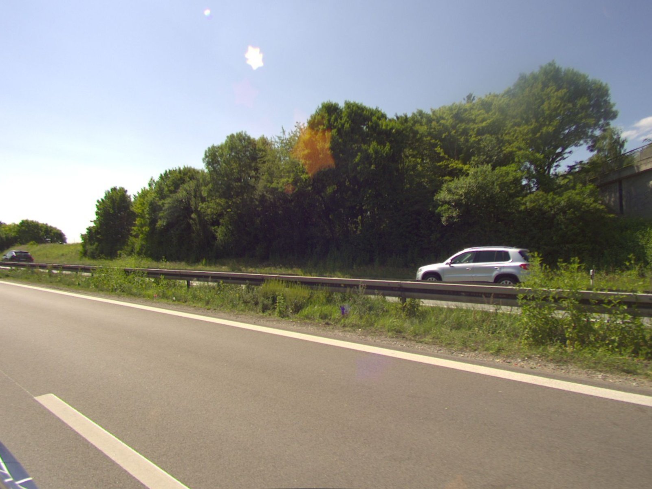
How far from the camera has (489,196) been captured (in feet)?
96.1

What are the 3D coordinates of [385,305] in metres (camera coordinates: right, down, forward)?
(1.26, 1.25, 8.67)

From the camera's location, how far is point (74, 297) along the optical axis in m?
13.0

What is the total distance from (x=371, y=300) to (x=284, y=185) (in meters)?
30.8

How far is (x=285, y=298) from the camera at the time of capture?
8741 mm

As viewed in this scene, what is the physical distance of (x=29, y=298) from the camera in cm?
1296

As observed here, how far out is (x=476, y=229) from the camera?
28922mm

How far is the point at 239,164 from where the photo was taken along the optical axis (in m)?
43.9

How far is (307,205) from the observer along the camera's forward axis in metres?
38.6

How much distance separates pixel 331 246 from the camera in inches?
1514

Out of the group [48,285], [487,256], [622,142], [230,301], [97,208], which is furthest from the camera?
[97,208]

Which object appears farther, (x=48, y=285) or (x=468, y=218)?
(x=468, y=218)

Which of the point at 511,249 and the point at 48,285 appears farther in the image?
the point at 511,249

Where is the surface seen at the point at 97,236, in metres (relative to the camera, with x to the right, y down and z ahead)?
(-42.11, -1.47, 73.50)

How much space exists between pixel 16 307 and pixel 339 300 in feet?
29.2

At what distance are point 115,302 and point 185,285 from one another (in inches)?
87.1

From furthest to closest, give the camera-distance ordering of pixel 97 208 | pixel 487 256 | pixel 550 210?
pixel 97 208, pixel 487 256, pixel 550 210

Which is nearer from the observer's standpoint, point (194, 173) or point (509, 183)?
point (509, 183)

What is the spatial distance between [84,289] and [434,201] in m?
25.0

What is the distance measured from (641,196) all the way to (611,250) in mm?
7012

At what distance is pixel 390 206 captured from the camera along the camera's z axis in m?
33.6

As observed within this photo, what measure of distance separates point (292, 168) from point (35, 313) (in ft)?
98.6

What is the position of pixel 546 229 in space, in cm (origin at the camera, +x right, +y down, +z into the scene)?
(1408, -95, 2651)
